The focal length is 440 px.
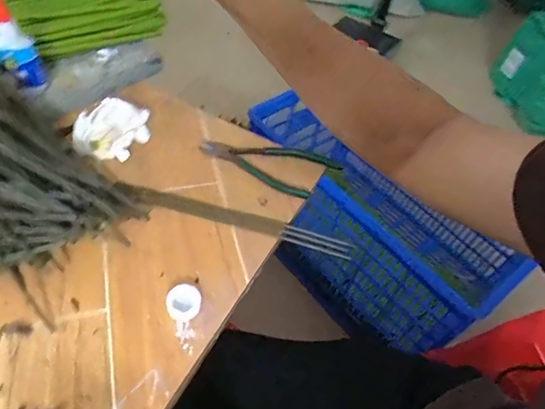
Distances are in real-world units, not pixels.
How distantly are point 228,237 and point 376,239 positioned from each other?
49.0cm

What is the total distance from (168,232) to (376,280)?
0.596 m

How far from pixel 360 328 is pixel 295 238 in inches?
25.49

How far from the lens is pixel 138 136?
55.1 centimetres

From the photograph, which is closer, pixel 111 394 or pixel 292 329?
pixel 111 394

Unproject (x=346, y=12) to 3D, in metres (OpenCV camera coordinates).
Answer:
(0.363, -0.947, 2.178)

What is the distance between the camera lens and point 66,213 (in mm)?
443

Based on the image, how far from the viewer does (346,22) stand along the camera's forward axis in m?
2.235

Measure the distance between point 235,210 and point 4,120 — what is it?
0.271 m

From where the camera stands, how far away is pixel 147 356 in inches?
15.48

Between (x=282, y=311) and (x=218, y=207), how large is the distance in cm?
73.2

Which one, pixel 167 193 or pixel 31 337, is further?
pixel 167 193

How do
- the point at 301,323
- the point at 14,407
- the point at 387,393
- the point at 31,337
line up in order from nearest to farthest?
the point at 14,407 → the point at 31,337 → the point at 387,393 → the point at 301,323

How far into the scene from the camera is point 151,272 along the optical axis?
0.449 m

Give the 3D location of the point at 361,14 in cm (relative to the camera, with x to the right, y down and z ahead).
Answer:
(42.6, -91.0, 212.9)

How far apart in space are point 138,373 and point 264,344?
0.170m

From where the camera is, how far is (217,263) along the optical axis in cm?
46.7

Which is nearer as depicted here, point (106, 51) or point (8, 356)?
point (8, 356)

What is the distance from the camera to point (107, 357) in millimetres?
386

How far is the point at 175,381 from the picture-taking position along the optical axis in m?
0.385

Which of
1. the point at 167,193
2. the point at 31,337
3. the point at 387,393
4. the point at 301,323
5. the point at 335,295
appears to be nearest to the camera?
the point at 31,337

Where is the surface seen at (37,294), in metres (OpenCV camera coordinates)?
(-0.227, 0.087, 0.405)

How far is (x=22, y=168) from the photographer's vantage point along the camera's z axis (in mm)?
431
